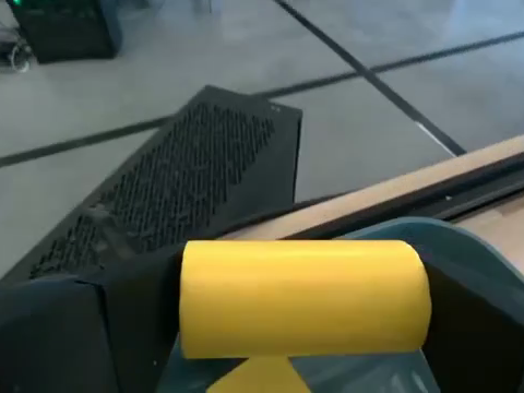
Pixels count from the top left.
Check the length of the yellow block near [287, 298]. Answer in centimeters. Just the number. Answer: 6.2
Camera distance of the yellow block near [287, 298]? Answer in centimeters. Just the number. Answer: 8.5
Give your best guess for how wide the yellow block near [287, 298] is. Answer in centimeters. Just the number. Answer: 2.8
